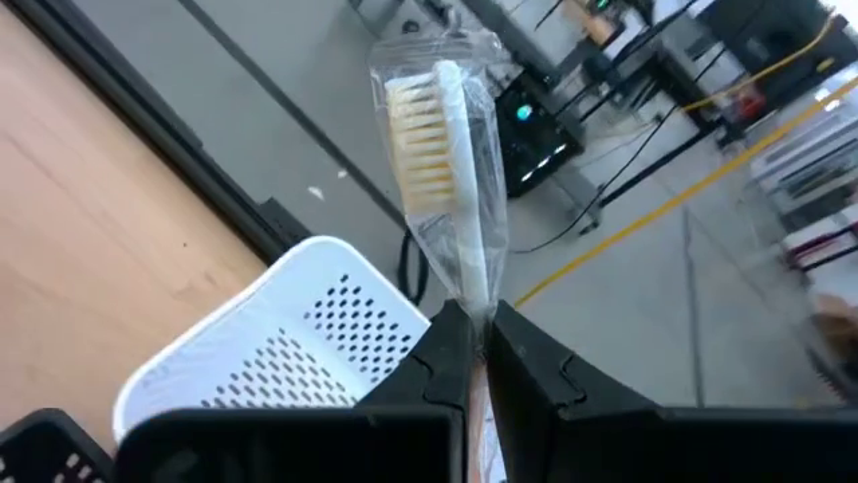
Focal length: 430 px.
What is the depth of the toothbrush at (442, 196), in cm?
8.5
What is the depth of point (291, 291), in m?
0.272
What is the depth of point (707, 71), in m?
2.125
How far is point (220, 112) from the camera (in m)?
1.506
